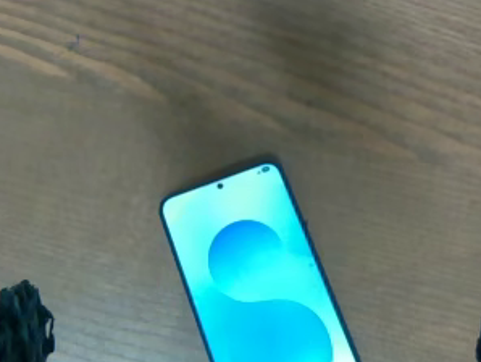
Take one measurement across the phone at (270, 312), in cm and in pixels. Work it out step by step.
Physical size ≈ 7.3 cm
Edge pixels: (204, 339), (328, 289)
Size in pixels = sqrt((328 - 204)^2 + (339 - 289)^2) = 134 px
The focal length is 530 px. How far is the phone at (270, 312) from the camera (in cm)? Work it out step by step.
Depth = focal length * physical size / size in pixels = 530 * 7.3 / 134 = 28.9 cm
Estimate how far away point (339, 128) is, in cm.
33.1
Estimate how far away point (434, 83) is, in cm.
34.8
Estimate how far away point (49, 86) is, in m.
0.32
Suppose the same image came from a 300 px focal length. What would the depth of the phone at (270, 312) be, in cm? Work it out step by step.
Depth = focal length * physical size / size in pixels = 300 * 7.3 / 134 = 16.3 cm
